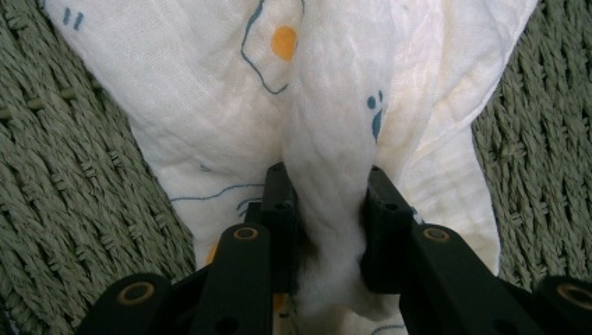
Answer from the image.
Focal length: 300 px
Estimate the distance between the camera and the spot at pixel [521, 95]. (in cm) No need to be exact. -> 11 cm
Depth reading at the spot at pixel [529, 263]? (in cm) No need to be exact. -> 13 cm
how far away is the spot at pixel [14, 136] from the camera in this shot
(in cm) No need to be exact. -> 10 cm
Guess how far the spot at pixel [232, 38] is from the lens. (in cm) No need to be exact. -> 8 cm
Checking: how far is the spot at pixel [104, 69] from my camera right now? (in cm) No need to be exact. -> 8 cm
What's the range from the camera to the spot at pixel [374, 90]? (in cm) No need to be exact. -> 8 cm
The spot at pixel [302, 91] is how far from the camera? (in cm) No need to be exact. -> 8 cm
